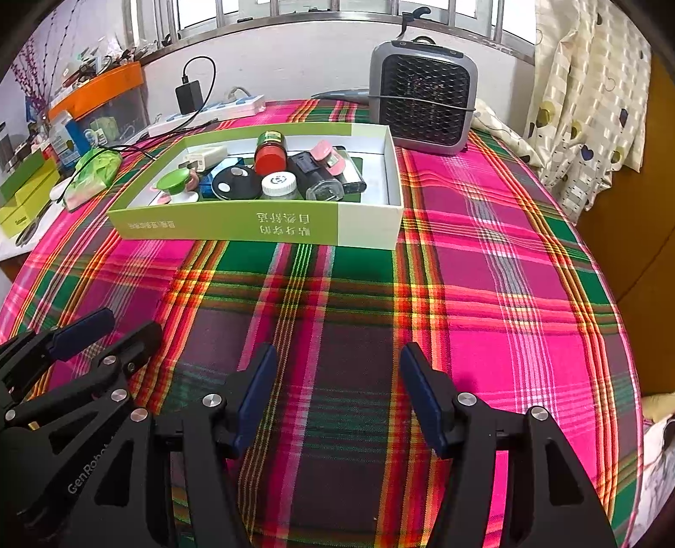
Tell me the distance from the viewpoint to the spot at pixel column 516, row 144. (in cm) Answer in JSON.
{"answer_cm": 37.0}

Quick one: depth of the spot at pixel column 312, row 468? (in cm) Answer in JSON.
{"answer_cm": 8.8}

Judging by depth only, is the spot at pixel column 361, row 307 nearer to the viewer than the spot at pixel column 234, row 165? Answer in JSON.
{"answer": true}

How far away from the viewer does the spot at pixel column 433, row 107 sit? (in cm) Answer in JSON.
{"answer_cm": 22.1}

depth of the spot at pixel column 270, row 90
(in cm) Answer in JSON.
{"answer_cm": 51.9}

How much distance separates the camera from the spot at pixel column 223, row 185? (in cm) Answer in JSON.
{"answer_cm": 18.6}

